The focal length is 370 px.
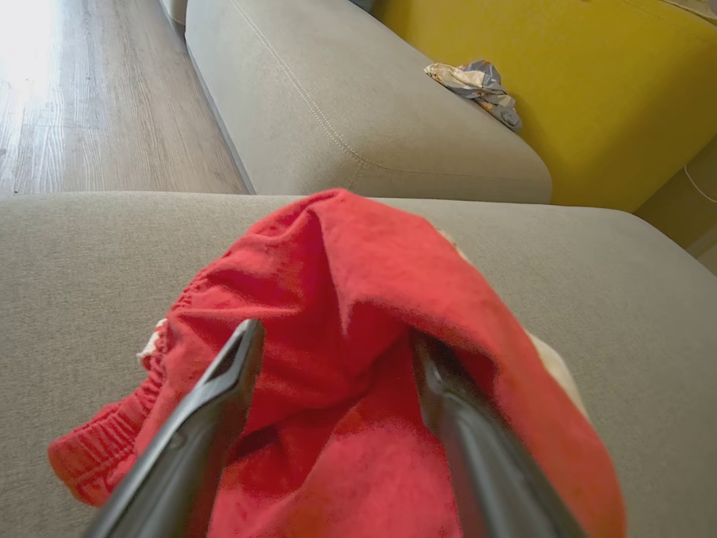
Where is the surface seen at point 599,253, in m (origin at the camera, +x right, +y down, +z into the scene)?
(0.322, -0.020, 0.517)

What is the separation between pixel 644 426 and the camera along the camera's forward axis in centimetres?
30.9

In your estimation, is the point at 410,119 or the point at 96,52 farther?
the point at 96,52

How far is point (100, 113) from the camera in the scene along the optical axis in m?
0.91

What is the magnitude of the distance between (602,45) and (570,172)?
246 millimetres

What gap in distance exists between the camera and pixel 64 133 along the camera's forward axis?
2.664 ft

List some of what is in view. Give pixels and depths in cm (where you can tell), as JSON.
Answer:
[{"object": "red garment", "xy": [139, 409]}, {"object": "crumpled rag", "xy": [475, 83], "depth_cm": 77.6}, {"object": "yellow cushion", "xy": [587, 83], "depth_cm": 75.7}, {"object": "red clothing", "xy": [333, 284]}, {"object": "seat", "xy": [5, 299], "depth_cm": 20.5}]

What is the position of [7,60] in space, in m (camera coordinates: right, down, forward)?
(-0.960, -0.573, 0.919)

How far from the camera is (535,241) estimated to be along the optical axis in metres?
0.47

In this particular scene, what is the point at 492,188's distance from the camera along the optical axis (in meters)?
0.66

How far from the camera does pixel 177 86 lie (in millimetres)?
1129

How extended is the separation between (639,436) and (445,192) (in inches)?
16.01

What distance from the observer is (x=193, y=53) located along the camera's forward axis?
3.613 feet

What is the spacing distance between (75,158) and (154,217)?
0.70 m

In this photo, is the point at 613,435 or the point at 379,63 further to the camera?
the point at 379,63

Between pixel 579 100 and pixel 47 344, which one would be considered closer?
pixel 47 344

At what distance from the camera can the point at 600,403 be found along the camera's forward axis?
30.6cm

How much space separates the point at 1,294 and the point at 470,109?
75.4 centimetres
